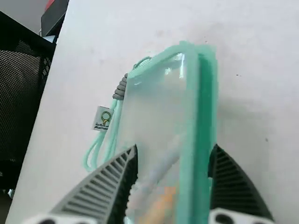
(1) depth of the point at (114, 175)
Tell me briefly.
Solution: The point at (114, 175) sits about 105 millimetres away.
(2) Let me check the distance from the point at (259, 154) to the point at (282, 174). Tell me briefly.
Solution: Looks like 20 millimetres.
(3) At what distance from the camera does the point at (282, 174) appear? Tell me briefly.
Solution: Looks like 149 millimetres.
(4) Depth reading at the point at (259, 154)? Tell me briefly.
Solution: Somewhere near 160 millimetres.
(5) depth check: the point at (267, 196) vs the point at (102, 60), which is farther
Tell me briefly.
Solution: The point at (102, 60) is further.
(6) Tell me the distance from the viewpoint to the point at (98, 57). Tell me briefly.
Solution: Approximately 311 millimetres.
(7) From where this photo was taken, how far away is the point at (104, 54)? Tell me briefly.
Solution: The camera is 304 millimetres from the point at (104, 54).
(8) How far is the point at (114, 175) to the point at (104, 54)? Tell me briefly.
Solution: Best guess: 234 millimetres.
